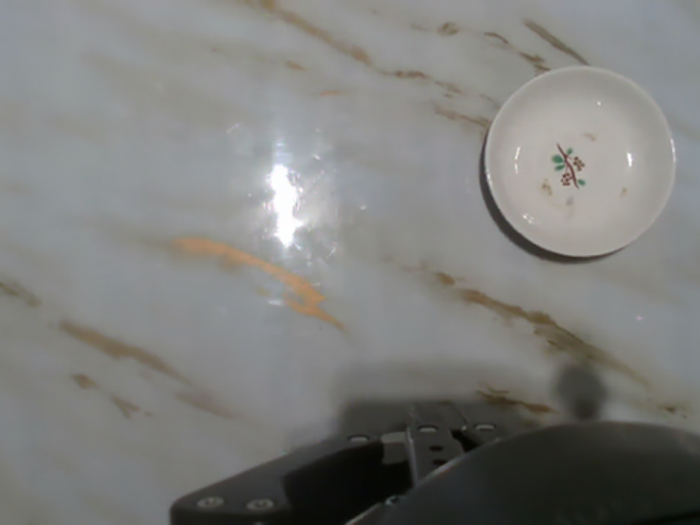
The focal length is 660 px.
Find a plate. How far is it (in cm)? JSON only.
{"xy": [581, 162], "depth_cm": 36.8}
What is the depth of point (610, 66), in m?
0.38
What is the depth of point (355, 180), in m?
0.37
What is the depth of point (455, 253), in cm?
37.0
